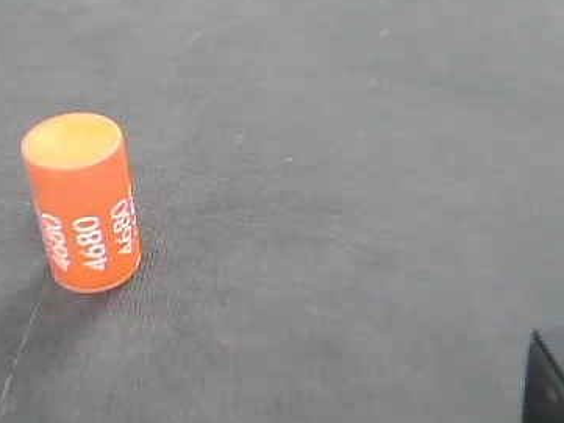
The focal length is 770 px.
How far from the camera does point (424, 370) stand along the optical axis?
1.149ft

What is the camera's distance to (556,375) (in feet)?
0.335

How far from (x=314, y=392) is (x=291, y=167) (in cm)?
15.8

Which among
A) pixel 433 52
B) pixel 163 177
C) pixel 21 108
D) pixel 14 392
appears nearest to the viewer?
pixel 14 392

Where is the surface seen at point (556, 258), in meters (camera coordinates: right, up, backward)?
(0.140, -0.023, -0.406)

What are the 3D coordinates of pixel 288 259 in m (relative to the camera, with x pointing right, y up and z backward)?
(0.003, -0.025, -0.398)

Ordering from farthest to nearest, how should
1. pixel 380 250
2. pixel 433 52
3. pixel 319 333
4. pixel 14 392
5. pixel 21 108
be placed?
pixel 433 52 → pixel 21 108 → pixel 380 250 → pixel 319 333 → pixel 14 392

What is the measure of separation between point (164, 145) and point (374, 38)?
0.649 ft

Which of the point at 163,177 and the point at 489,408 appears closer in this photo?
the point at 489,408

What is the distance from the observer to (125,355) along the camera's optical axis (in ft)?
1.149

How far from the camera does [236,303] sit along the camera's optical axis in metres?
0.374

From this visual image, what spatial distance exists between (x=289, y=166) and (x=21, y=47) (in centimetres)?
24.4

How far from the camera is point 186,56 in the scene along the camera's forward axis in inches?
21.74

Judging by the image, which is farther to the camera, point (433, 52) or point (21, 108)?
point (433, 52)

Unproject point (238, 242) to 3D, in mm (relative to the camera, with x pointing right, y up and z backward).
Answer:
(-23, -16, -407)

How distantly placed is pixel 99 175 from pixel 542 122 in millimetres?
297

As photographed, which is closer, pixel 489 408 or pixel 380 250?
pixel 489 408

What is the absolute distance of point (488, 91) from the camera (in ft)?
1.720

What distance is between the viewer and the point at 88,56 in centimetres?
55.1

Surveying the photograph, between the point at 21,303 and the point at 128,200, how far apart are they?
0.240ft

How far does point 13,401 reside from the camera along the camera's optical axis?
0.332 m

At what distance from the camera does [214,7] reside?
2.005ft

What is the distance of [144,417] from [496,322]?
0.168 metres
